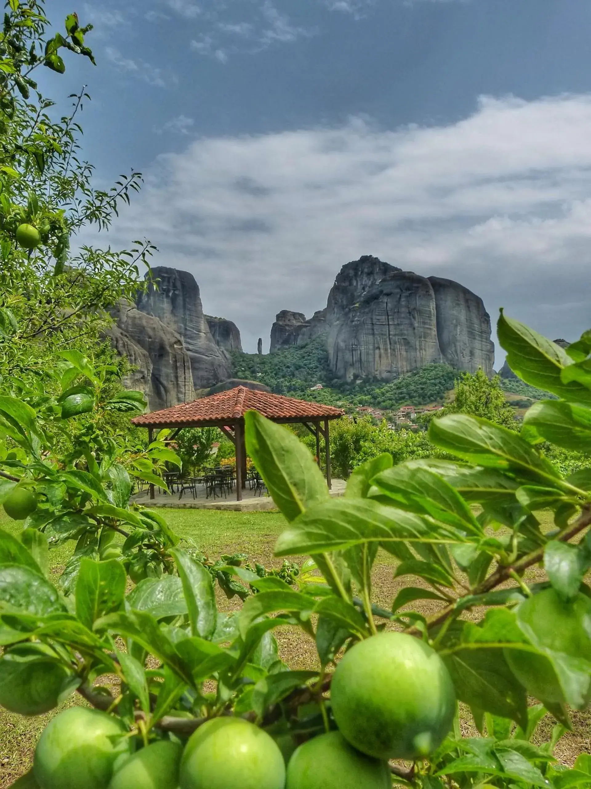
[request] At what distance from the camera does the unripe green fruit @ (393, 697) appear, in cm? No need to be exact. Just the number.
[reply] 24
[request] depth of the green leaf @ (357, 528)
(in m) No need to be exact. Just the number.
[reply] 0.24
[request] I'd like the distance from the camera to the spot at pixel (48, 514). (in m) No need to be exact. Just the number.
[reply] 0.27
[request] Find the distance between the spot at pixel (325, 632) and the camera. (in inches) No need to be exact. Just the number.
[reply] 10
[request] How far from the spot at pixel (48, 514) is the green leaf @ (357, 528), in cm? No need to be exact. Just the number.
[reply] 13
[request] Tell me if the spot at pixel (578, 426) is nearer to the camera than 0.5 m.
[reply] yes
